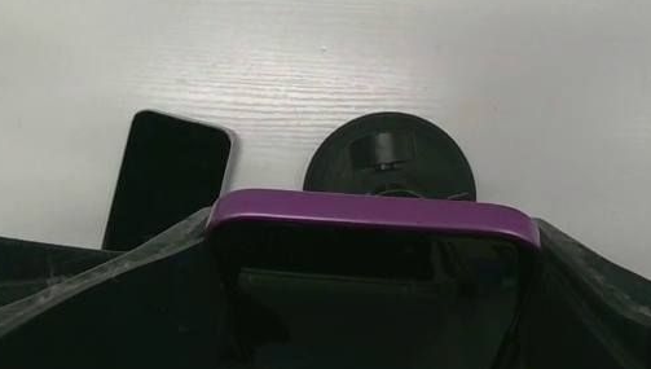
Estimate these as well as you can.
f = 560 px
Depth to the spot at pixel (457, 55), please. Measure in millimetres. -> Approximately 363 millimetres.
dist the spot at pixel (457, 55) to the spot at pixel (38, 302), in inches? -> Approximately 12.6 inches.
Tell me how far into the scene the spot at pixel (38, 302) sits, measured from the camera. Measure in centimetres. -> Approximately 9.0 centimetres.
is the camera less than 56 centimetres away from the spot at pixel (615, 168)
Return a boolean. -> True
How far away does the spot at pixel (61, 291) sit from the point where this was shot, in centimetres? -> Approximately 9.4 centimetres.
